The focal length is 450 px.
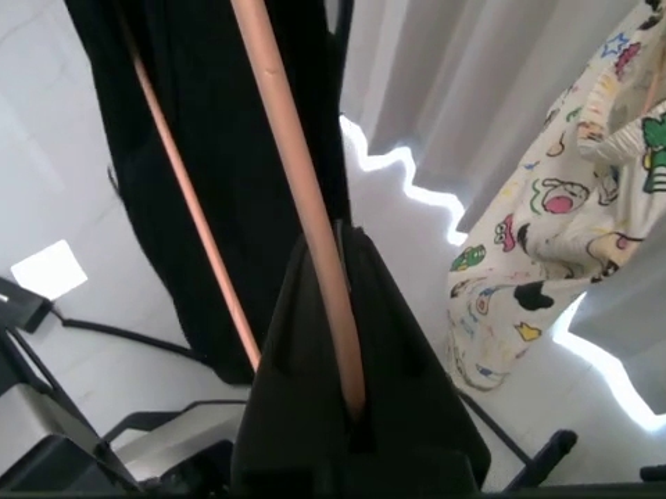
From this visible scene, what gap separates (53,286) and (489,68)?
1247 mm

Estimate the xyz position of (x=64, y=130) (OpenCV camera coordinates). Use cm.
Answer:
(-87.8, -38.8, 138.5)

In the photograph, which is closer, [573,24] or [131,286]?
[573,24]

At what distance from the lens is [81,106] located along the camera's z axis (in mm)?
1422

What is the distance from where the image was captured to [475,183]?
1.302 metres

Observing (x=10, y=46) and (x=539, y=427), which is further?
(x=10, y=46)

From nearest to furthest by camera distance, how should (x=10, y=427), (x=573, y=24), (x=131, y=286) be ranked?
(x=10, y=427), (x=573, y=24), (x=131, y=286)

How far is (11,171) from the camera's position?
4.377 ft

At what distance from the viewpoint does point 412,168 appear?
1404mm

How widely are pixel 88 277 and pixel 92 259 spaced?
0.054 m

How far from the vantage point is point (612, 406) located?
114.1 cm

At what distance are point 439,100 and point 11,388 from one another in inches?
46.49

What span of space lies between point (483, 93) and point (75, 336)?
1.197m

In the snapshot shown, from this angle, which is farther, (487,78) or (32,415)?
(487,78)

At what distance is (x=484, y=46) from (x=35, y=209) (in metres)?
1.302

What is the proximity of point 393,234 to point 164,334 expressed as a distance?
0.691m

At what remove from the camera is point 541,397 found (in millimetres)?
1156

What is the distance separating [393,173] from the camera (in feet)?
4.599

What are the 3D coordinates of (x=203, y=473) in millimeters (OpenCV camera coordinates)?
(-238, 412, 798)

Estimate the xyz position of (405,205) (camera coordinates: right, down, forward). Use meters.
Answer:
(0.212, -0.129, 1.358)

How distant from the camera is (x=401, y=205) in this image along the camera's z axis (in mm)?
1358

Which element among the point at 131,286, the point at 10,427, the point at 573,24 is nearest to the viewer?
the point at 10,427

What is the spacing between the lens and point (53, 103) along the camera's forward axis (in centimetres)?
143.0
